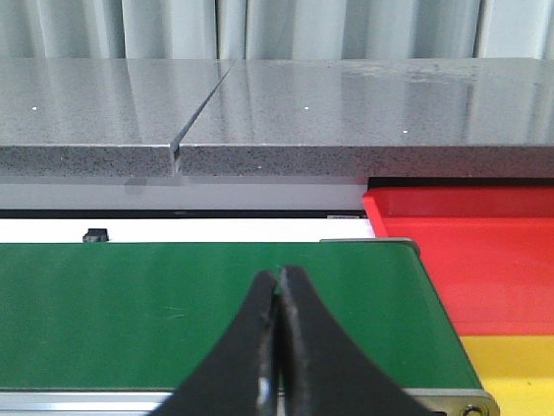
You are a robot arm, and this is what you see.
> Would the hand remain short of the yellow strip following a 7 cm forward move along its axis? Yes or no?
yes
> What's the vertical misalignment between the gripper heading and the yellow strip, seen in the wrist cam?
Looking through the wrist camera, the vertical separation between the gripper's forward line and the yellow strip is 18.3 cm down.
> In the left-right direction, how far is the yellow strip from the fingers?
To line the gripper up with the yellow strip, it needs to move 18.1 cm right.
